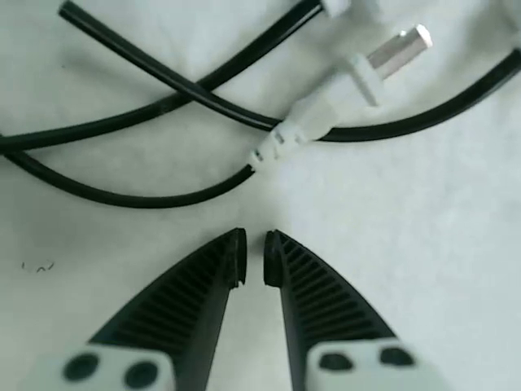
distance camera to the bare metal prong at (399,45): 0.085 metres
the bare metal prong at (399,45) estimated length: 0.015 metres
